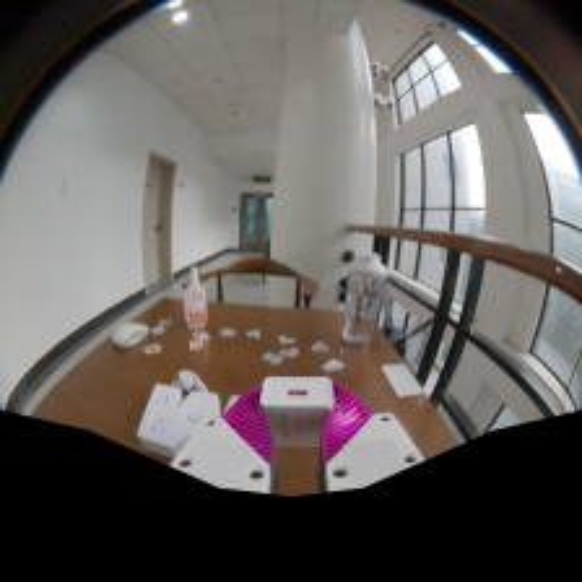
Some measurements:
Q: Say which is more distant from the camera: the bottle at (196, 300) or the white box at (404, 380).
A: I'd go with the bottle.
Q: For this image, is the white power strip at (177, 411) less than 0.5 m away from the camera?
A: yes
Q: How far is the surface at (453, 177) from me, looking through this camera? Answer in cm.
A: That's 330.7 cm.
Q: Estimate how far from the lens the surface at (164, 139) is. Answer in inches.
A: Its depth is about 101.2 in.
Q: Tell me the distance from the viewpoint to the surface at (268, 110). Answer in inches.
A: Around 129.6 in.
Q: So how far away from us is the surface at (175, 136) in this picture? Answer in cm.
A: It's about 286.5 cm away.
